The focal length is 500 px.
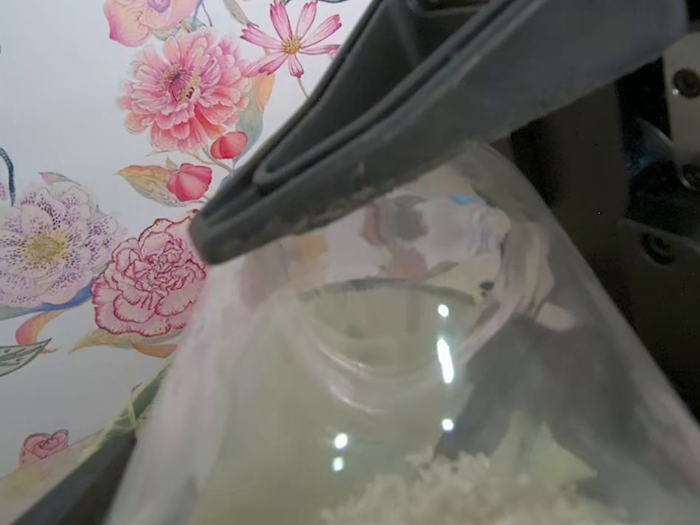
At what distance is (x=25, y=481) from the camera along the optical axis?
0.576m

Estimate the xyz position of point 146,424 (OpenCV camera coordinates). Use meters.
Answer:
(-0.037, 0.027, 0.101)

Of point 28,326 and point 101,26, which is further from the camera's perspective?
point 28,326

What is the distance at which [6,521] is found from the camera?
54.6 cm

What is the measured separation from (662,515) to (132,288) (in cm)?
55.0

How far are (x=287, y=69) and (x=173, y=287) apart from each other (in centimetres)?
25.6

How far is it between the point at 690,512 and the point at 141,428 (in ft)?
0.307

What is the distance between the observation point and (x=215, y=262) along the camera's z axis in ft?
0.259

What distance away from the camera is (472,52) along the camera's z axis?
66 millimetres

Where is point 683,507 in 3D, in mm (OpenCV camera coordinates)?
(49, 33, 75)

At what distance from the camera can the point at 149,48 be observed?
45.2cm

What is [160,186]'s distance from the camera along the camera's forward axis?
517mm

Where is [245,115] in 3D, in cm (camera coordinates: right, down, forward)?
(-10.9, -14.8, 52.2)

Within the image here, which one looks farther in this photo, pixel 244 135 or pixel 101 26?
pixel 244 135

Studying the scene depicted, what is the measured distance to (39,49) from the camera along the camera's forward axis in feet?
1.370

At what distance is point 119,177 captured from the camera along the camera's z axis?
494 millimetres

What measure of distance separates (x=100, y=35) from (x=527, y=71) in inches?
18.36

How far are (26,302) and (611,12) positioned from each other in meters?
0.566

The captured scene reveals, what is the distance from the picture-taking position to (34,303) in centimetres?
51.5

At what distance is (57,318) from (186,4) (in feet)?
1.040
